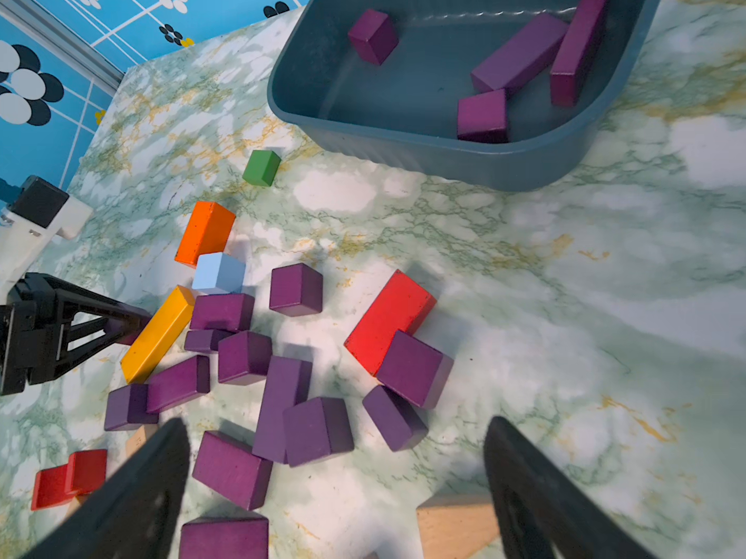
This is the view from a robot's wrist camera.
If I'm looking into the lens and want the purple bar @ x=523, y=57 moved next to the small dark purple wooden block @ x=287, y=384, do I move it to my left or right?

Right

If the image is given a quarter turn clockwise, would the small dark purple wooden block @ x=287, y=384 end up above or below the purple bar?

Above

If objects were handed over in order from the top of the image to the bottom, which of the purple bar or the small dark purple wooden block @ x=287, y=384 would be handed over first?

The purple bar

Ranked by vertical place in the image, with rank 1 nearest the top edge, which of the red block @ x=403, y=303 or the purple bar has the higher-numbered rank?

The red block

